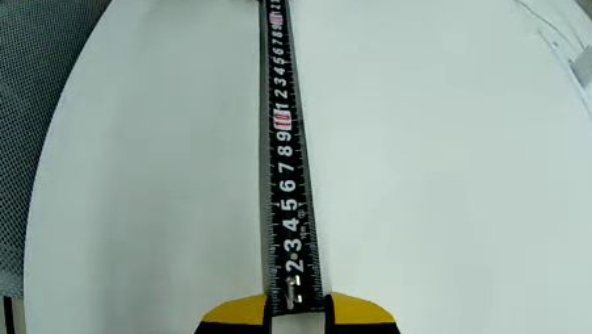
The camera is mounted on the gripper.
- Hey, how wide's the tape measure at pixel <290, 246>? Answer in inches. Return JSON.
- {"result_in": 1.0}
